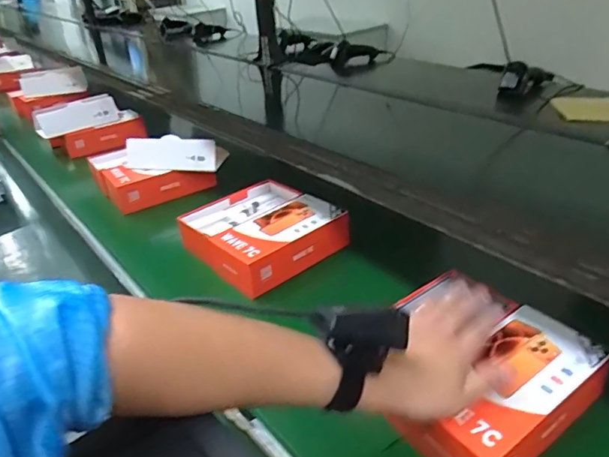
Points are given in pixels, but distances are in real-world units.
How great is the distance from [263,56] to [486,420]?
1621 millimetres

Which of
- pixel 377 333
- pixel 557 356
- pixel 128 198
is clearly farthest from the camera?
pixel 128 198

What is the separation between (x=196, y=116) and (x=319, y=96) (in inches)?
25.18

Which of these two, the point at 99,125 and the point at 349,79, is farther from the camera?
the point at 349,79

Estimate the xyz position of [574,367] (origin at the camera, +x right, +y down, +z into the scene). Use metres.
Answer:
(0.240, 0.124, 0.445)

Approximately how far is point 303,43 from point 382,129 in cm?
61.3

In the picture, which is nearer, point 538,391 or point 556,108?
point 538,391

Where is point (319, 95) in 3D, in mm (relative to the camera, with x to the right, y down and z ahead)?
(55, -493, 1852)

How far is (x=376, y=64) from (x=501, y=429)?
5.285 feet

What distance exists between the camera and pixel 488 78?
5.711 feet

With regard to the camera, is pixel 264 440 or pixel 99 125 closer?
pixel 264 440

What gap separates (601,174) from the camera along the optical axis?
1.123 meters

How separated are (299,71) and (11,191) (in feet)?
3.714

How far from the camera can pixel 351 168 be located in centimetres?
97.2

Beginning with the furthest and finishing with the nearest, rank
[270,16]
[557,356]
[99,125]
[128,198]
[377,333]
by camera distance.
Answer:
[270,16] → [99,125] → [128,198] → [557,356] → [377,333]

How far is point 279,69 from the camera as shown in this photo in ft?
5.862

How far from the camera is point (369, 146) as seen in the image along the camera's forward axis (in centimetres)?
167.4

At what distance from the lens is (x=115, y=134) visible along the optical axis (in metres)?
1.163

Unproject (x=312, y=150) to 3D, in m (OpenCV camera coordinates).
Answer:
(0.017, -0.166, 1.059)

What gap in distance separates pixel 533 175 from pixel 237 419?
1006 mm

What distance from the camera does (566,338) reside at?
478 millimetres

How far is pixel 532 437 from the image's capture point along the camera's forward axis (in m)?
0.403

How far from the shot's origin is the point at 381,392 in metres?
0.370
